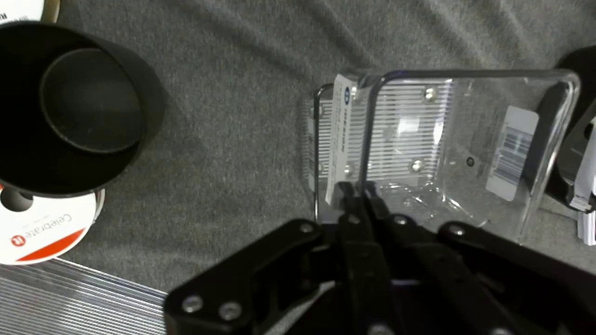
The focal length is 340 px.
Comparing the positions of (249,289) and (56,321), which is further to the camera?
(56,321)

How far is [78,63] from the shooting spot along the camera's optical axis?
0.764 feet

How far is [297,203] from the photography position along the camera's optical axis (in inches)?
12.52

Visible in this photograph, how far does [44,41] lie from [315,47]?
18.4 centimetres

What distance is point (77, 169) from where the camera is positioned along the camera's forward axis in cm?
20.9

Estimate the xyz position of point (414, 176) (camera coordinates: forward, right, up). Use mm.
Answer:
(248, 85, -5)

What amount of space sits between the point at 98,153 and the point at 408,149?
21.8cm

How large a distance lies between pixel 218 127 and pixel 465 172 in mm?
191

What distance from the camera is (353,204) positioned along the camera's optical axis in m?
0.14

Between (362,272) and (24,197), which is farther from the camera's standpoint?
(24,197)

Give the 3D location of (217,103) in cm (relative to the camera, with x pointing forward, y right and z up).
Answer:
(27.8, -6.5, 5.4)

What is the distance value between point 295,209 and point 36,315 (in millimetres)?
238

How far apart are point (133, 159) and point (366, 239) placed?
5.30 inches

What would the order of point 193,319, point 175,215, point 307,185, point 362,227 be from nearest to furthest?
point 193,319
point 362,227
point 175,215
point 307,185

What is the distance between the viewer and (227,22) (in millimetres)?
263

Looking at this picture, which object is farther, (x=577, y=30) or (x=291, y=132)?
(x=577, y=30)

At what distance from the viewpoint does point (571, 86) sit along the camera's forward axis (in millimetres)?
162

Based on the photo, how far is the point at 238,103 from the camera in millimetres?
281

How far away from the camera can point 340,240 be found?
11.0 centimetres

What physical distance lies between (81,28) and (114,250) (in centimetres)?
17.5

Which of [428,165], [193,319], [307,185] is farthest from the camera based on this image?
[307,185]

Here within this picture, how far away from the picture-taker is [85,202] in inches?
10.02

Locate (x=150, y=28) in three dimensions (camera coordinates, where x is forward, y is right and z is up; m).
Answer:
(0.253, -0.109, 0.105)
